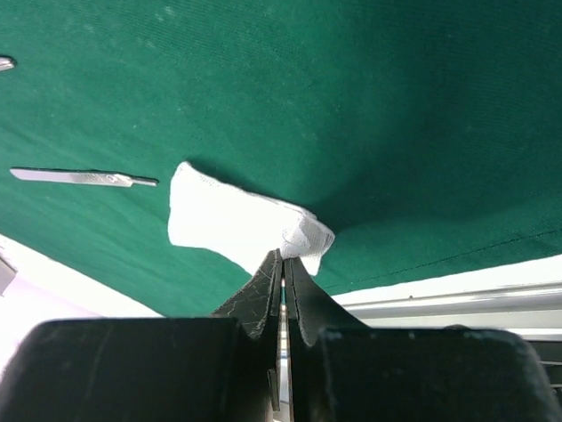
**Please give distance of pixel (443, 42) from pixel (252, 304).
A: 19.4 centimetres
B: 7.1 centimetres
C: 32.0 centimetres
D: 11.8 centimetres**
B

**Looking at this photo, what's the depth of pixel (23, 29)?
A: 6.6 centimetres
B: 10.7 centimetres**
B

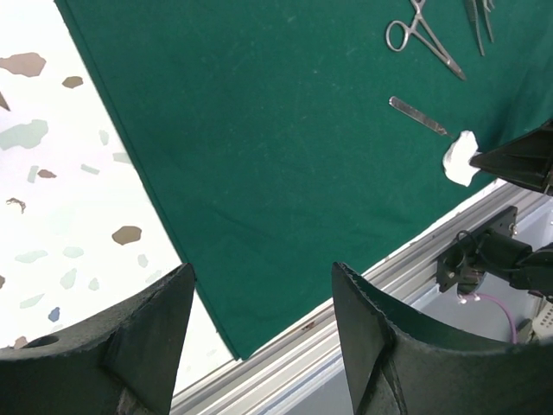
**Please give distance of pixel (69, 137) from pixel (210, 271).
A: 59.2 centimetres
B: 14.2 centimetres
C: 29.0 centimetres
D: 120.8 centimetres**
B

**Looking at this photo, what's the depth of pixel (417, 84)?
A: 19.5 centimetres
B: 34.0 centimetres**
B

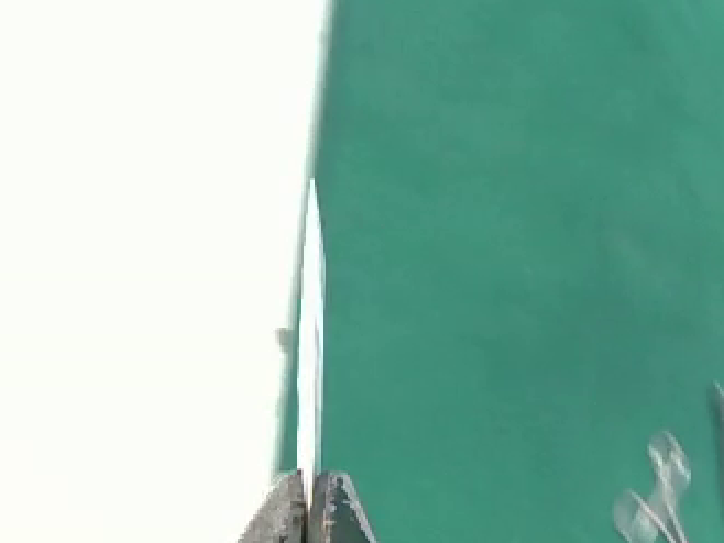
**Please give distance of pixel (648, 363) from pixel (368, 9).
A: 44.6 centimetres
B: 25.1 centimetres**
B

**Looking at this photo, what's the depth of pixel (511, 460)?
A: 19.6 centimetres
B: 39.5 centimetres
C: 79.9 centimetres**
B

